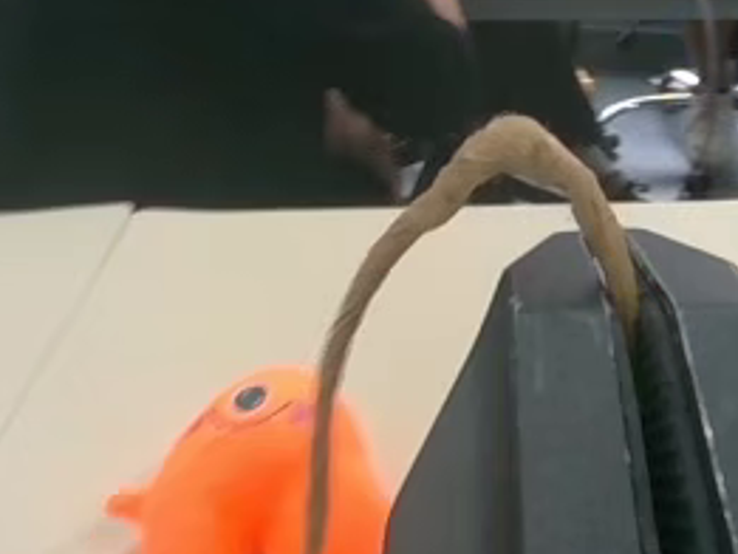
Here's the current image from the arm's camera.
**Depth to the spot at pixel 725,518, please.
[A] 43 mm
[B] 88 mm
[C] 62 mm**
[C]

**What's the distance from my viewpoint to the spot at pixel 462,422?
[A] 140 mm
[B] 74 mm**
[B]

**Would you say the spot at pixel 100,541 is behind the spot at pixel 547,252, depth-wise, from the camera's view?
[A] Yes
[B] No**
[A]

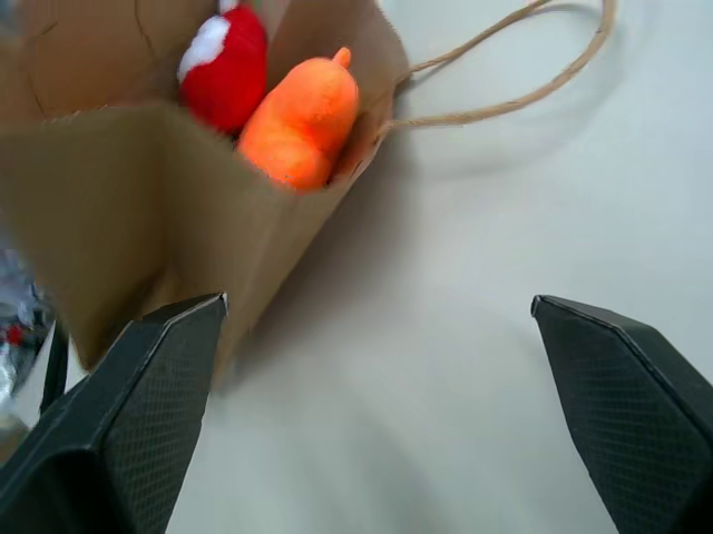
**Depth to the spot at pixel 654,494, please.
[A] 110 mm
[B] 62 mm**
[B]

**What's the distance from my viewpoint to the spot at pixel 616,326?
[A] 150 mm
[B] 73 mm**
[B]

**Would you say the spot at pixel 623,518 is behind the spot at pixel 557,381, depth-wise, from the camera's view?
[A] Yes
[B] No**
[B]

